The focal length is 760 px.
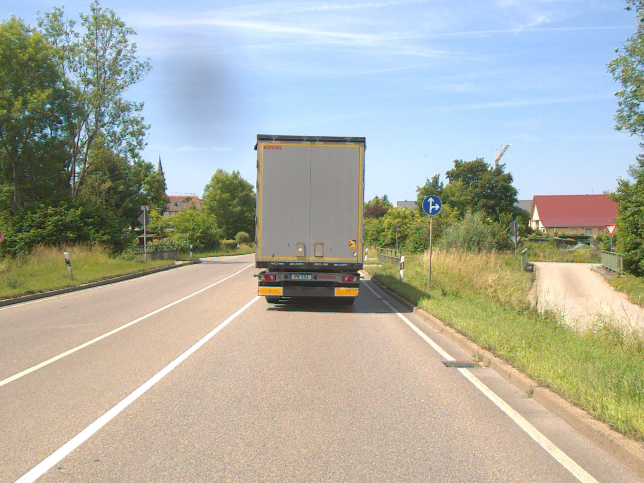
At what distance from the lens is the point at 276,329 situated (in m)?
14.1

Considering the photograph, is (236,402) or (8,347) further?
(8,347)

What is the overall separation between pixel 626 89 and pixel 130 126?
129 ft

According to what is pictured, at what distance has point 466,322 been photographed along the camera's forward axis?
1248 centimetres

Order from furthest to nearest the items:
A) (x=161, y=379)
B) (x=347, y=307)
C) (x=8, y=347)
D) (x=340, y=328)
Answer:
(x=347, y=307)
(x=340, y=328)
(x=8, y=347)
(x=161, y=379)

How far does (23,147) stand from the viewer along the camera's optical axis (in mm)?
44578

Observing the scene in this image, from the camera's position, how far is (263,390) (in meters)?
8.03

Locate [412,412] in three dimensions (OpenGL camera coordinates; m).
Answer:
(0.84, -1.52, -7.07)

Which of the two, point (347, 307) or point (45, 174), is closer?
point (347, 307)

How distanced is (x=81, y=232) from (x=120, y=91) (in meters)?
15.7

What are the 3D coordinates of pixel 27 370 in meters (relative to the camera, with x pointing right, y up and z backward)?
(-3.53, -1.48, -9.20)

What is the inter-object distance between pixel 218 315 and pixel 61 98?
31487 mm

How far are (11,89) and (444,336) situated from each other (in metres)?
37.5

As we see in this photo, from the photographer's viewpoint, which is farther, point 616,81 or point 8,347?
point 616,81

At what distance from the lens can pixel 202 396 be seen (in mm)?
7854

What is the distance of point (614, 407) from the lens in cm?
619

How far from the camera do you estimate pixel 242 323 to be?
48.5 feet

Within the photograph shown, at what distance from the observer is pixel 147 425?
6515 millimetres

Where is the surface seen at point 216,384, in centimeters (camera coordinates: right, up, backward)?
(-116, -150, -836)

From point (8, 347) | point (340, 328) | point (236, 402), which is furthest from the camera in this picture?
point (340, 328)

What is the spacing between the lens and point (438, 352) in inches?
439

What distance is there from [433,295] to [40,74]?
32.6 metres

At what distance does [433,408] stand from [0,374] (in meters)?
5.03
